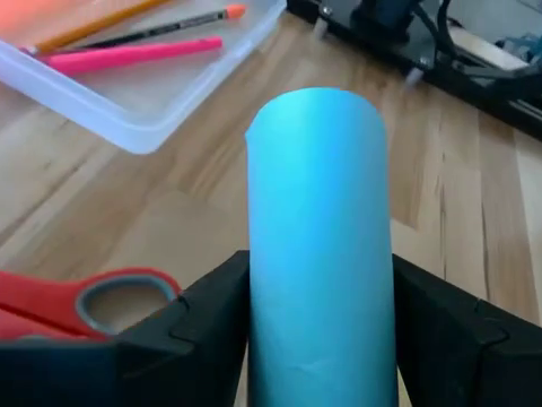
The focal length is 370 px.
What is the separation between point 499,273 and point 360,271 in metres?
0.233

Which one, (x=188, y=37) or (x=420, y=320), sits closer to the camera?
(x=420, y=320)

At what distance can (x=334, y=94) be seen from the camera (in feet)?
0.296

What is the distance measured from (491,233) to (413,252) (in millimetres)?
83

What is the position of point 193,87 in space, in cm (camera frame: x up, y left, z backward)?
(7.7, 5.1, -24.8)

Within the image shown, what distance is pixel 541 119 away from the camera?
37.1cm

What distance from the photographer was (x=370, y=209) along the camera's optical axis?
3.33 inches

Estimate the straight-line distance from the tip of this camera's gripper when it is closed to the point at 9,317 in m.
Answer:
0.131

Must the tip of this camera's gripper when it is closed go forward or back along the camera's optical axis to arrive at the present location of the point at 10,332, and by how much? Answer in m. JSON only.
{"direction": "forward", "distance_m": 0.040}

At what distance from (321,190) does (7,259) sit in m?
0.166

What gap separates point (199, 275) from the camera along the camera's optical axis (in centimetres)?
19.6

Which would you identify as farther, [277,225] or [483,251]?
[483,251]

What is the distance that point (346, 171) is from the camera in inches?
3.31

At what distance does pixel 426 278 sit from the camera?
0.085 metres

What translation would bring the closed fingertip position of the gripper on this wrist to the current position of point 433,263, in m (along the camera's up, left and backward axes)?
(-0.021, -0.095, -0.135)

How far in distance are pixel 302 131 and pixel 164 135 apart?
0.522ft

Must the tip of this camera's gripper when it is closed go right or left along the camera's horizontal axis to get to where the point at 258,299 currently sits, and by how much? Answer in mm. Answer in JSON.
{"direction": "left", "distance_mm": 18}

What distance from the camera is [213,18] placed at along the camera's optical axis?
322 mm

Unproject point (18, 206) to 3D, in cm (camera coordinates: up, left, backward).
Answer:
(-0.1, 12.8, -19.1)

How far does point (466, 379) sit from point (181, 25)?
0.320 meters

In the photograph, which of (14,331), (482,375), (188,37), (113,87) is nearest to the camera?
(482,375)

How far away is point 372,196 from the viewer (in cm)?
8.6

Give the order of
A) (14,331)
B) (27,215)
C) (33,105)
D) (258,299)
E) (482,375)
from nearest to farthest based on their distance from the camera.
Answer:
(482,375) < (258,299) < (14,331) < (27,215) < (33,105)

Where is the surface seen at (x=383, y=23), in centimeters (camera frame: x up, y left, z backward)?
(17.9, -11.2, -35.9)

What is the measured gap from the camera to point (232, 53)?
26.1 cm

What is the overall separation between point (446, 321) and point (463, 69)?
14.92 inches

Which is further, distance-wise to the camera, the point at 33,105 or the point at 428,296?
the point at 33,105
